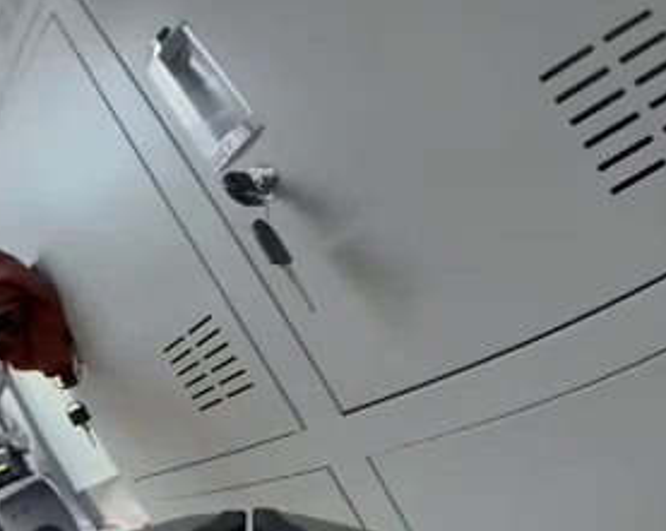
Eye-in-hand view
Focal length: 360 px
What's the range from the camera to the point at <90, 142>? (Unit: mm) 251
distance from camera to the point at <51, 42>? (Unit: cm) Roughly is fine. 25
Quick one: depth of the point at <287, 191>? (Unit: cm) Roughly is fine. 20
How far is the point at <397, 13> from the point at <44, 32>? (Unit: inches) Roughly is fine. 13
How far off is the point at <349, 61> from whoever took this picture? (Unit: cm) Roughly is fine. 18
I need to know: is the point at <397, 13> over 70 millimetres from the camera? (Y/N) Y
